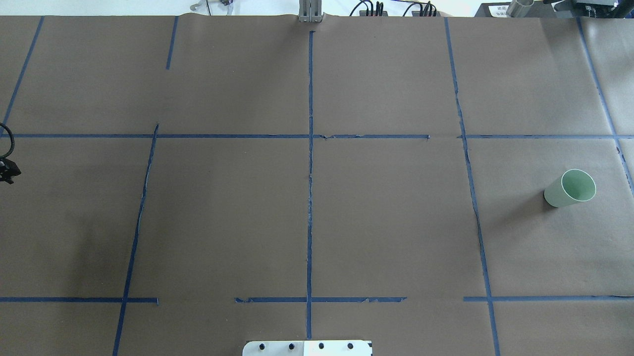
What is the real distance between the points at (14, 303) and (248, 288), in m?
0.504
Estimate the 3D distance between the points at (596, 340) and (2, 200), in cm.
138.5
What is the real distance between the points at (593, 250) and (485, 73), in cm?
52.2
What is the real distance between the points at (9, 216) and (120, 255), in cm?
29.6
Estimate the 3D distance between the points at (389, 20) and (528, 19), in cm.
42.3
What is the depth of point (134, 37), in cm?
101.0
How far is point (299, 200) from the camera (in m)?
0.833
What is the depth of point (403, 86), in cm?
95.4
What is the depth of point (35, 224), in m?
0.806
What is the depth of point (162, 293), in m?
0.759
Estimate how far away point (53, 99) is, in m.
0.930
